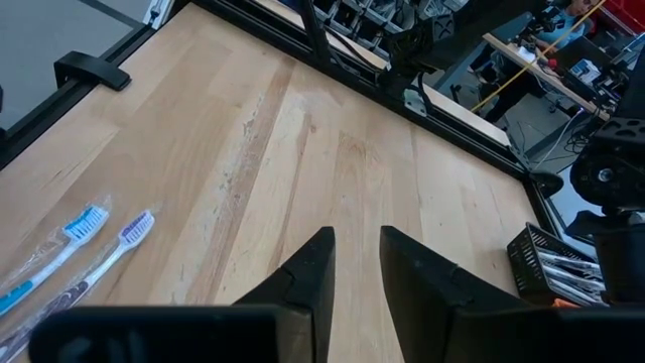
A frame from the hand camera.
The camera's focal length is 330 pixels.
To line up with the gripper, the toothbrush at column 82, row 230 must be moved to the right in this image.
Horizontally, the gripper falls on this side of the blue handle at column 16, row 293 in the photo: right
